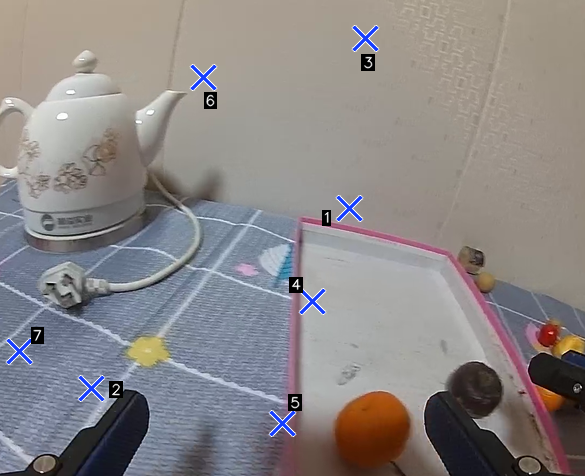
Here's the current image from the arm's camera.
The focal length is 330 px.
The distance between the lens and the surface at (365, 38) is 0.34 m.
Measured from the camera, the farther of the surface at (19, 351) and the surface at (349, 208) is the surface at (349, 208).
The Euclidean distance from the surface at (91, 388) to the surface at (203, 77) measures 0.38 m.
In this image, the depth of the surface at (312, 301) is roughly 0.28 m.
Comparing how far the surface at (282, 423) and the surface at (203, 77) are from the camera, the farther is the surface at (203, 77).
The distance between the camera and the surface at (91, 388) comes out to 0.16 m.
